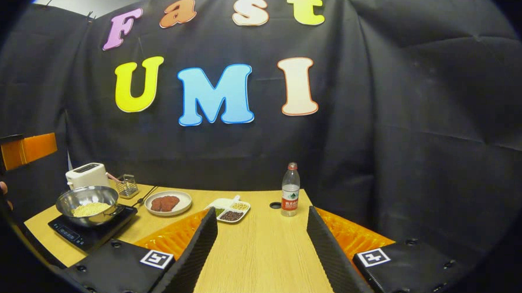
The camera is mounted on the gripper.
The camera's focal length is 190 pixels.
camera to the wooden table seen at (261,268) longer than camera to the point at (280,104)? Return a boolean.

false

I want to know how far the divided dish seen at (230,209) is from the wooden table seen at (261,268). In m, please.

Roughly 0.318 m in a straight line.

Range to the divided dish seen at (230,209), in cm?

Looks like 66.4 cm.

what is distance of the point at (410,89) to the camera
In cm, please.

Depth: 51.8 cm.

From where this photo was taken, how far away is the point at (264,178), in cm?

I'd estimate 88.0 cm.

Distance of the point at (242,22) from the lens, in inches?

It's 28.5 in away.

